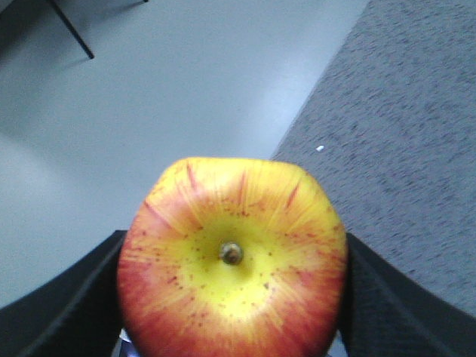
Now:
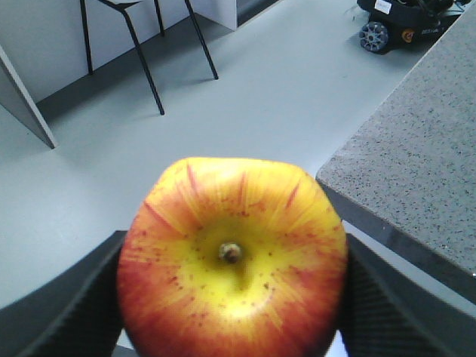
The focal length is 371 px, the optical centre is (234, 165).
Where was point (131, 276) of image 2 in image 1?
moved
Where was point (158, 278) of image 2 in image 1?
moved
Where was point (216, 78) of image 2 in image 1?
[145, 0]
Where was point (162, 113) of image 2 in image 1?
[91, 57]
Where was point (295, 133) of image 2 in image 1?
[243, 58]
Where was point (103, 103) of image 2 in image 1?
[21, 55]
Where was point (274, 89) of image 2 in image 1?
[215, 5]
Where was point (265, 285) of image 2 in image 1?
moved
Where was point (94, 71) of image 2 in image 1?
[1, 14]
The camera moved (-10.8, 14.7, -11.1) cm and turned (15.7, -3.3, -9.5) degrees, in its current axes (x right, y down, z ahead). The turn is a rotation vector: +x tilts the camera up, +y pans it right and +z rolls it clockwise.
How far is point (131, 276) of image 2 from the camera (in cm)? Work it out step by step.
In image 1: it moved, so can't triangulate
Depth ≈ 9.5 cm
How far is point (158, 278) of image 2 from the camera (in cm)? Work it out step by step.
In image 1: it moved, so can't triangulate
Depth ≈ 9.5 cm
